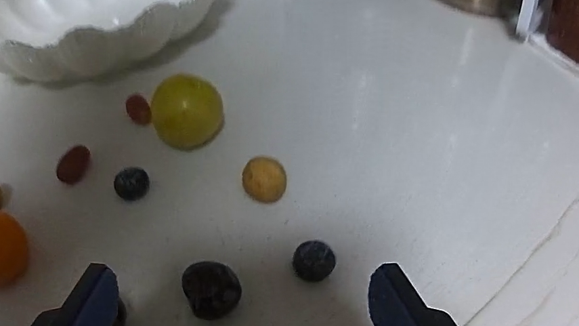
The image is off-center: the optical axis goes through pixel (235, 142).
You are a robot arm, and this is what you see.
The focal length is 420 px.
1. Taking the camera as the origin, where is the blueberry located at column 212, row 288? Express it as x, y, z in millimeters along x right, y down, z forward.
-14, 62, 186
